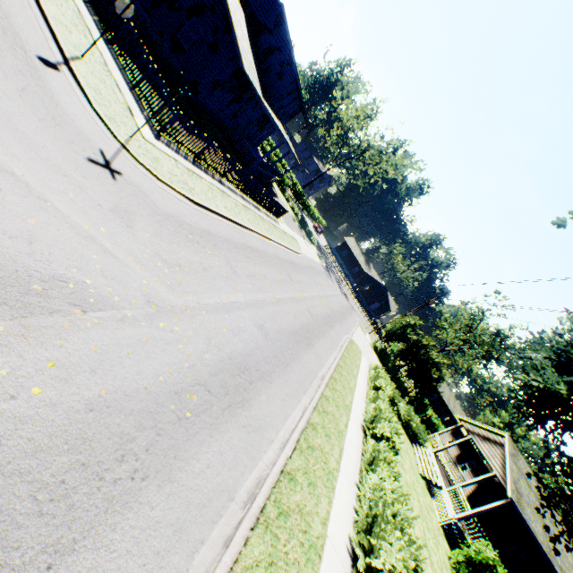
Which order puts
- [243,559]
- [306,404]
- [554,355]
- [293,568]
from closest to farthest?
[243,559] → [293,568] → [306,404] → [554,355]

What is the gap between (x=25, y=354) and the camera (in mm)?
3629

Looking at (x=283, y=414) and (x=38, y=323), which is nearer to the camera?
(x=38, y=323)

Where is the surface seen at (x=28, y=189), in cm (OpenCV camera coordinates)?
(-446, -168, 495)

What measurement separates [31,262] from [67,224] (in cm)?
125

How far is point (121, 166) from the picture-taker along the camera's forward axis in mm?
7934

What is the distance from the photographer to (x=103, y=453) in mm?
3803

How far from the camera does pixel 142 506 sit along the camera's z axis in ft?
12.7

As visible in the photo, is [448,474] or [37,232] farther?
[448,474]

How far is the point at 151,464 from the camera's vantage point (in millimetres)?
4289

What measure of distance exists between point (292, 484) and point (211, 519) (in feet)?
8.89

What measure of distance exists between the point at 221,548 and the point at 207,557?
1.09ft

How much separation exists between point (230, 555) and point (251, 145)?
112 ft

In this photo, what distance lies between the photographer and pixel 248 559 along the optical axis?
4.72 meters

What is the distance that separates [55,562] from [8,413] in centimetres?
161

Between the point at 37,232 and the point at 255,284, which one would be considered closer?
the point at 37,232

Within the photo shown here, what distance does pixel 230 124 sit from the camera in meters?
27.3

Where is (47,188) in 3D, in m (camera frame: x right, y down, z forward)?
(-4.44, -1.82, 5.33)

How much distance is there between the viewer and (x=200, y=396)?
5898mm

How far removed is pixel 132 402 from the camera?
178 inches

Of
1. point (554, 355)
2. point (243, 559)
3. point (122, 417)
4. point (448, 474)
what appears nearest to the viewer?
point (122, 417)

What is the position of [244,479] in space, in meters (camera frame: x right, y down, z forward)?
(-0.84, 3.88, 5.76)

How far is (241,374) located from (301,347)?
573 centimetres
